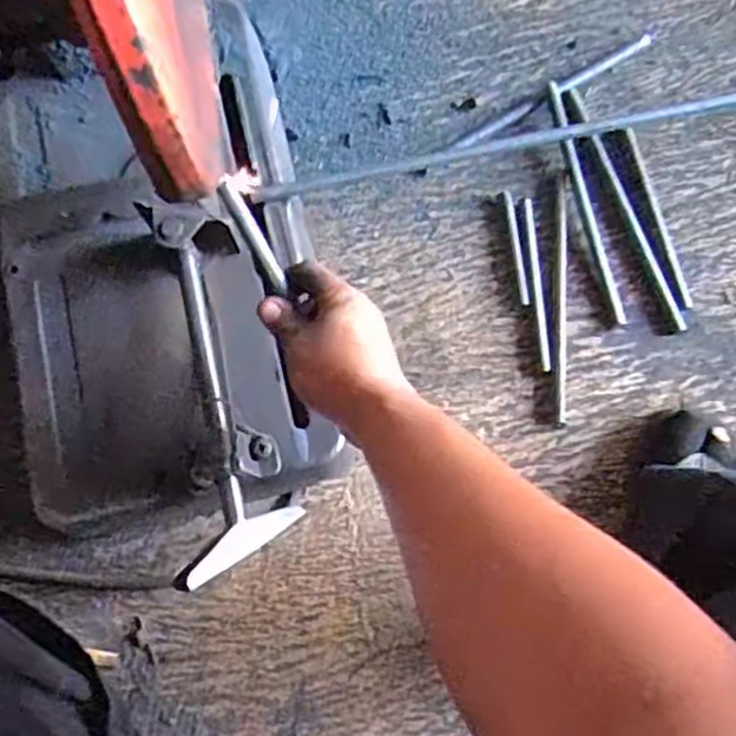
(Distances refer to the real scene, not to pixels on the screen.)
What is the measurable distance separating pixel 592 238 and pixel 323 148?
0.270 m

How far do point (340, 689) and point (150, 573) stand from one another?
188 mm

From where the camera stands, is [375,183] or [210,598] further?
[375,183]

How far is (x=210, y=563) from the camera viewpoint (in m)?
0.532

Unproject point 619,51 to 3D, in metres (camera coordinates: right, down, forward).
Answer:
(0.247, -0.311, 0.745)

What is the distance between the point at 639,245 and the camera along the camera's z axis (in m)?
0.688

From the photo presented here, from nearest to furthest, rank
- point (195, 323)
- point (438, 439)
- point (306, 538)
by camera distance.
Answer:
point (438, 439) → point (195, 323) → point (306, 538)

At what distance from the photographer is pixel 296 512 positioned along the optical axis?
58.7cm

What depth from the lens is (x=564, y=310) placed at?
68.6 centimetres

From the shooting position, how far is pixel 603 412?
669 millimetres

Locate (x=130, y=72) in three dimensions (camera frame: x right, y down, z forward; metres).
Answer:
(-0.090, -0.112, 0.288)

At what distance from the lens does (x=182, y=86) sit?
30.9cm

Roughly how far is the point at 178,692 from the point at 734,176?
67.7 cm

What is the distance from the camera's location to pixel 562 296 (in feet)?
2.261

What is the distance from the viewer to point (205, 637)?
0.635 m

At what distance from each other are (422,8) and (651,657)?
2.302ft

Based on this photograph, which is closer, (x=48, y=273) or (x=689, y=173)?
(x=48, y=273)

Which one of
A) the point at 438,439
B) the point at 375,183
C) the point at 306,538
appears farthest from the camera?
the point at 375,183

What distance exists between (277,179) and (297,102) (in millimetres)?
129

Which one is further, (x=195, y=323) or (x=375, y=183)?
(x=375, y=183)

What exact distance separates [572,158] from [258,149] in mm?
290

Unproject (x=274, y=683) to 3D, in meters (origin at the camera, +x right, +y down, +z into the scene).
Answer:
(-0.077, 0.259, 0.624)

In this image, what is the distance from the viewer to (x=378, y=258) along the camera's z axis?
0.707 meters
